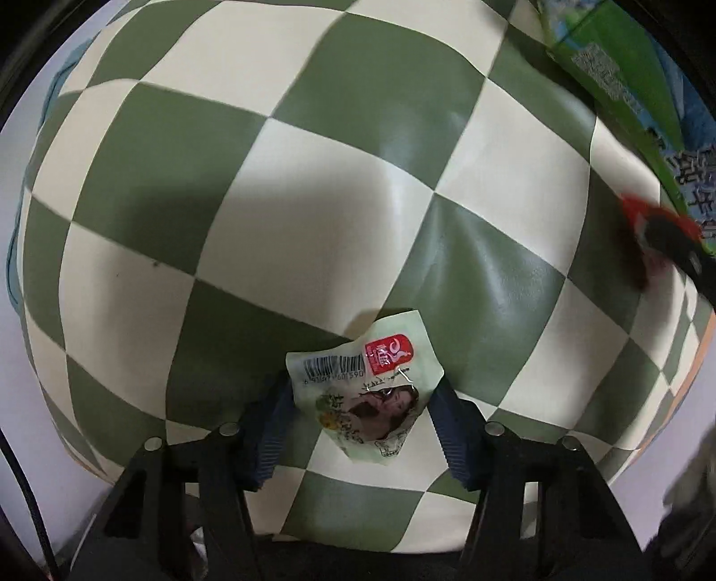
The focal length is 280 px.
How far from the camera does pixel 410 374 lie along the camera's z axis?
0.10 metres

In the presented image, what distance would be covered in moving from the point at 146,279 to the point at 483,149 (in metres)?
0.14

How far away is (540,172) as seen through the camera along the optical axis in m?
0.09

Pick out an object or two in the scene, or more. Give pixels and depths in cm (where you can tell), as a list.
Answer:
- pale green snack packet (365, 393): 9.7 cm
- red packet (640, 208)
- green-and-white checked cover (278, 188): 8.7 cm

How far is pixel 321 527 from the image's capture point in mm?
121

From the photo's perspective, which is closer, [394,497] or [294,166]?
[294,166]

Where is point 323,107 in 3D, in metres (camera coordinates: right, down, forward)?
(-0.013, -0.072, 0.083)

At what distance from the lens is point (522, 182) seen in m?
0.09

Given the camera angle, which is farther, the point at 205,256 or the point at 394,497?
the point at 394,497

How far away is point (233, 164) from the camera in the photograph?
84 mm

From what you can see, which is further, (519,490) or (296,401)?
(296,401)

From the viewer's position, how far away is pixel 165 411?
10.0 centimetres

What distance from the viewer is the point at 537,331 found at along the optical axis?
104 millimetres

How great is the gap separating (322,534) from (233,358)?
127 millimetres

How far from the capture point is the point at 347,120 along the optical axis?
0.08 metres

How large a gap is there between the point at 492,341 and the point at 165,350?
13.7cm

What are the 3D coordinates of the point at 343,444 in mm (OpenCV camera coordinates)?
(-6, 59, 103)

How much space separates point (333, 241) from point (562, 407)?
14.7 centimetres
